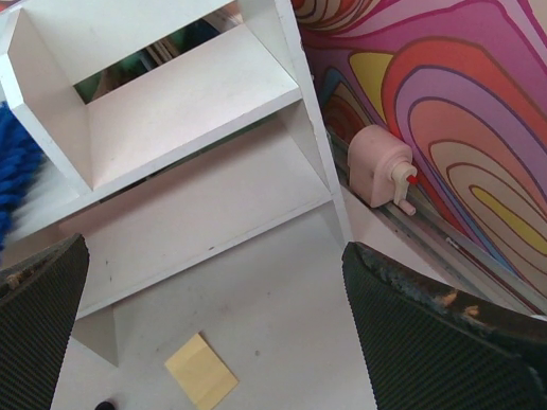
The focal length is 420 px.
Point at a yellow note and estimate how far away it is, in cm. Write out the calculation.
Position in the image: (203, 375)
Edges: (179, 349), (221, 399)
Size in the image = sqrt((221 - 179)^2 + (399 - 349)^2) = 65 px
Physical size ≈ 7.5 cm
Depth = focal length * physical size / size in the image = 420 * 7.5 / 65 = 48.5 cm
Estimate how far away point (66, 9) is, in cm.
36.6
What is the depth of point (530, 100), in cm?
29.9
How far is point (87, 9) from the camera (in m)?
0.370
